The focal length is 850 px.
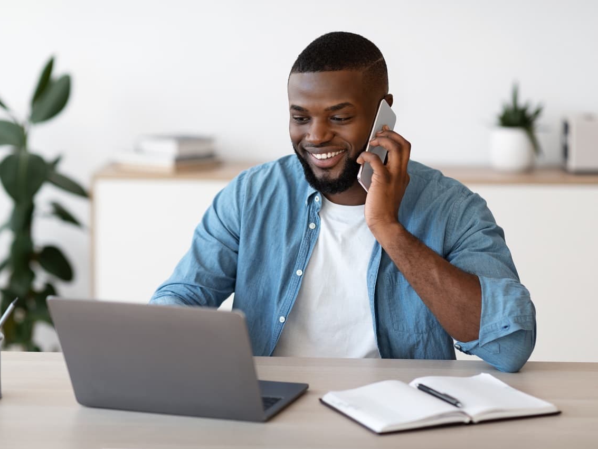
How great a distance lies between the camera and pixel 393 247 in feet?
5.53

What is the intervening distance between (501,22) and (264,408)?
2445 millimetres

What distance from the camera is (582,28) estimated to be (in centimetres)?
330

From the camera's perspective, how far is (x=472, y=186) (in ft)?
10.1

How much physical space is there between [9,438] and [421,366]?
72cm

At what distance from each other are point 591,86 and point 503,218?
707 mm

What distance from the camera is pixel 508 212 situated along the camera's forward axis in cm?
309

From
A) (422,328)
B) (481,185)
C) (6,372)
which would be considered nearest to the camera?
(6,372)

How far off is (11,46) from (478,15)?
186 centimetres

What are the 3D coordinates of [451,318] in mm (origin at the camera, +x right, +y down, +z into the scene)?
(293, 180, 1626)

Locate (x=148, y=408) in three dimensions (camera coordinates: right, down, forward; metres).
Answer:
(-0.23, 0.28, 1.29)

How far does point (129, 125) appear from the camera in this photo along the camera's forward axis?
3.43m

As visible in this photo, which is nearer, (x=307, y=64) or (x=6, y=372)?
(x=6, y=372)

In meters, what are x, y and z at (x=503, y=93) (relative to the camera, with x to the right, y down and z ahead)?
(0.81, -0.52, 3.35)

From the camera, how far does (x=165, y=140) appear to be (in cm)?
315

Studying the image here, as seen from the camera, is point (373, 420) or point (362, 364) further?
point (362, 364)

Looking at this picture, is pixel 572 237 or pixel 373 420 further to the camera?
pixel 572 237

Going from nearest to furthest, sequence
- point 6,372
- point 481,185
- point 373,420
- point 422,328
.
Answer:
point 373,420
point 6,372
point 422,328
point 481,185

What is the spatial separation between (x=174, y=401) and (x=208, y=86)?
2.28 m

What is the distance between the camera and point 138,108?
3420 millimetres

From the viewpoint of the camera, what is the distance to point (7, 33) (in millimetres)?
3384

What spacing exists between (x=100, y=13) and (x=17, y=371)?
2174 millimetres

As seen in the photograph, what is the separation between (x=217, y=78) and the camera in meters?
3.39
